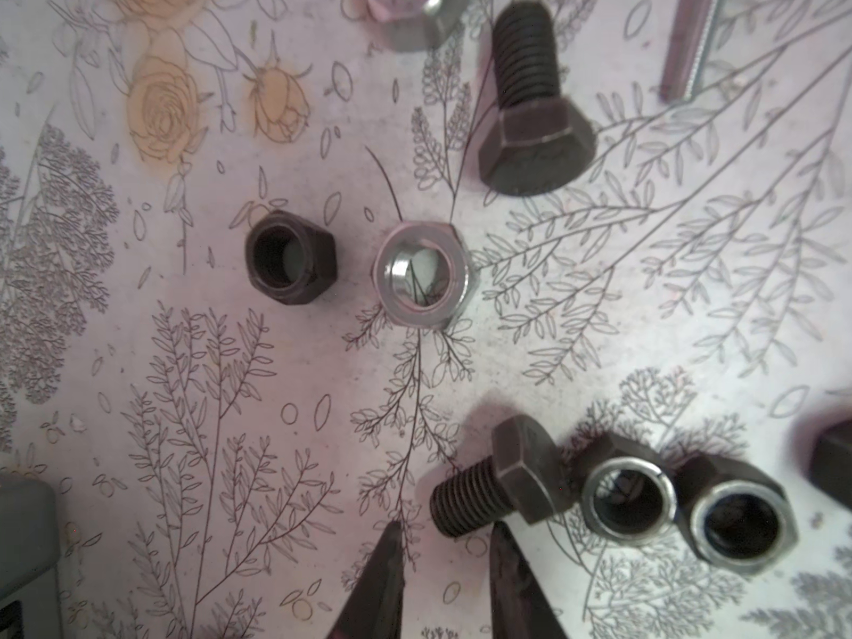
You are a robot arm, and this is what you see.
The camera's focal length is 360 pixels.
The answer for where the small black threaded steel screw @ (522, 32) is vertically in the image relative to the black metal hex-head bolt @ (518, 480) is up.
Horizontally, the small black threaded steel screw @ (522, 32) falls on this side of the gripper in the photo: right
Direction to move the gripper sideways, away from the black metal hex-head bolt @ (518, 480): left.
